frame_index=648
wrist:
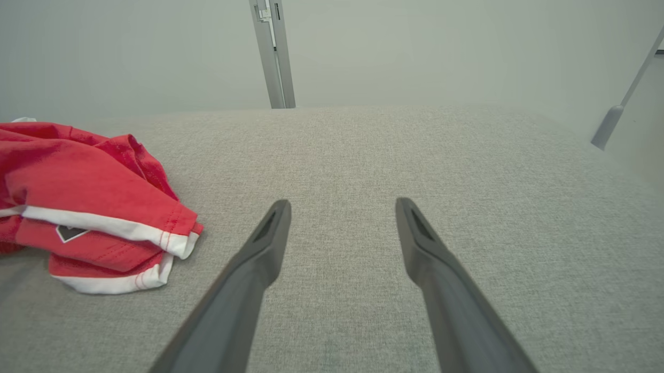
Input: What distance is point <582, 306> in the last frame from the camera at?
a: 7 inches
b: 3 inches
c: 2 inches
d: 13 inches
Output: a: 7 inches
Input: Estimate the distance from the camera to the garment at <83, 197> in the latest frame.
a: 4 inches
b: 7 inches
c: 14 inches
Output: b: 7 inches
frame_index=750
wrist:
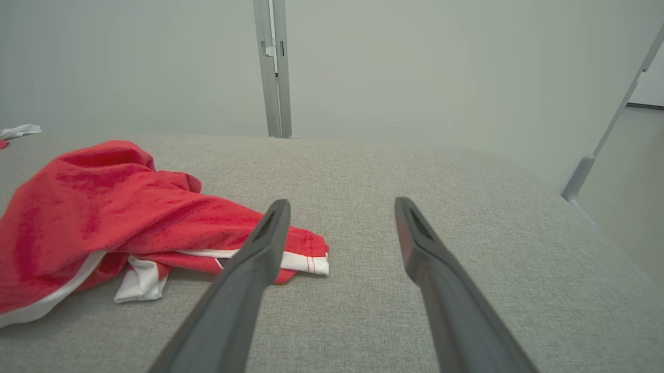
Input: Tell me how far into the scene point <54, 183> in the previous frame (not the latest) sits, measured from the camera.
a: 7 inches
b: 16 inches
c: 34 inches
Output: a: 7 inches
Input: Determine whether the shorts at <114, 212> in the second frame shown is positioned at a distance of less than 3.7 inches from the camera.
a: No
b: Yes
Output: a: No
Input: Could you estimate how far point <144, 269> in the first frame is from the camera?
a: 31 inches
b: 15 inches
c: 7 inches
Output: c: 7 inches
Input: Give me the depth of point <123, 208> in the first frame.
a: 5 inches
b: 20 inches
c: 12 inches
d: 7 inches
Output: d: 7 inches
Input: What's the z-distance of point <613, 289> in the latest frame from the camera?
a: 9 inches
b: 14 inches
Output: a: 9 inches
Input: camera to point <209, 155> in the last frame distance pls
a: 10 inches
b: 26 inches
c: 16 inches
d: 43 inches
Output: c: 16 inches
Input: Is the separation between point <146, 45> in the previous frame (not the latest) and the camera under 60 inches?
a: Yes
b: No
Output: a: Yes
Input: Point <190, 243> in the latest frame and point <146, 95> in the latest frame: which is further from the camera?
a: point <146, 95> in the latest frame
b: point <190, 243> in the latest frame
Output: a: point <146, 95> in the latest frame
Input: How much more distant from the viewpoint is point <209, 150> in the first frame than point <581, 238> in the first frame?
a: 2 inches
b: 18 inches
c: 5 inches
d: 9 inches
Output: c: 5 inches
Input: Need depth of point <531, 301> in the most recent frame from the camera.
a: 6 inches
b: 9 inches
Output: b: 9 inches
